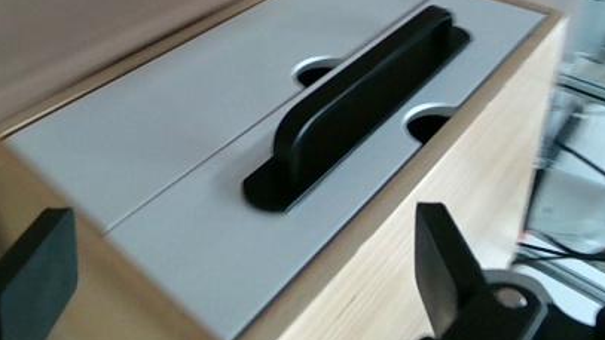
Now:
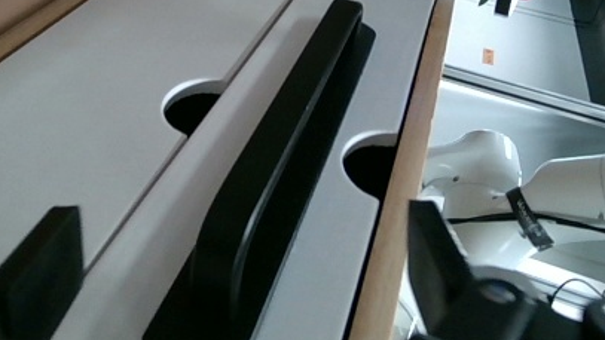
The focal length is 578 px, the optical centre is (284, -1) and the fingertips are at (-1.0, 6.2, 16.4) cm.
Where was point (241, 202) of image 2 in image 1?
[304, 115]
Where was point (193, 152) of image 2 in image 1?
[300, 97]
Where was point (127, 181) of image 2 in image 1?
[259, 108]
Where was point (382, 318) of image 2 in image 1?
[387, 206]
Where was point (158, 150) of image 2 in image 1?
[283, 94]
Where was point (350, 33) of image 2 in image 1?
[431, 30]
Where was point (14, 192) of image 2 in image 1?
[195, 103]
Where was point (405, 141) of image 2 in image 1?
[460, 113]
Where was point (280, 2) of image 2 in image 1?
[406, 9]
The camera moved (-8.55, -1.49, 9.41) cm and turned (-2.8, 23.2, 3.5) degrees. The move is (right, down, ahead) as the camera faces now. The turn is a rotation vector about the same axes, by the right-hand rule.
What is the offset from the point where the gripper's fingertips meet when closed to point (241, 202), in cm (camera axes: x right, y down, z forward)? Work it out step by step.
Match in image 1: (304, 115)
Lens distortion: small
With the camera's turn undone = (304, 115) rotated by (2.8, -23.2, -3.5) degrees = (68, 98)
Parallax in x = 68 - 241 = -173 px
Pixels from centre = 68 - 284 = -216 px
Depth = (focal length × move right - pixels from centre × move ahead) / parallax = (578 × (-8.55) - (-216) × 9.41) / (-173) = (-4941.9 - (-2032.56)) / (-173) = -2909.34 / (-173) = 16.8 cm
Right of the camera = (x - centre x) × depth / focal length = (241 - 284) × 16.8 / 578 = -1.2 cm
Down from the camera = (y - centre y) × depth / focal length = (202 - (-1)) × 16.8 / 578 = 5.9 cm
From the fingertips = (right, down, depth) - fingertips = (-1.2, 5.9, 16.8) - (-1.0, 6.2, 16.4) = (-0.2, -0.3, 0.4) cm
If I closed now, would that point be between the fingertips? yes
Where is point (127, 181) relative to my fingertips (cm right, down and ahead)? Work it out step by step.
Match in image 1: (259, 108)
Lens distortion: small
With the camera's turn undone = (259, 108) rotated by (2.8, -23.2, -3.5) degrees = (15, 98)
Parallax in x = 15 - 127 = -112 px
Pixels from centre = 15 - 284 = -269 px
Depth = (focal length × move right - pixels from centre × move ahead) / parallax = (578 × (-8.55) - (-269) × 9.41) / (-112) = (-4941.9 - (-2531.29)) / (-112) = -2410.61 / (-112) = 21.5 cm
Right of the camera = (x - centre x) × depth / focal length = (127 - 284) × 21.5 / 578 = -5.8 cm
Down from the camera = (y - centre y) × depth / focal length = (181 - (-1)) × 21.5 / 578 = 6.8 cm
From the fingertips = (right, down, depth) - fingertips = (-5.8, 6.8, 21.5) - (-1.0, 6.2, 16.4) = (-4.8, 0.6, 5.1) cm
If I closed now, would that point be between the fingertips? no
